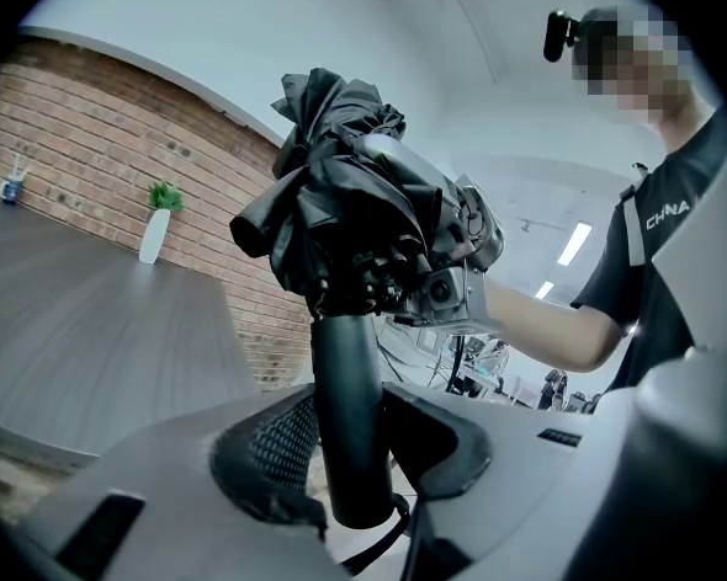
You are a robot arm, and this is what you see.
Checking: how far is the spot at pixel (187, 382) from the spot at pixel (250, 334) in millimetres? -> Approximately 821 mm
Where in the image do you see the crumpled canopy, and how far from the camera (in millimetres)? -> (354, 206), 73 mm
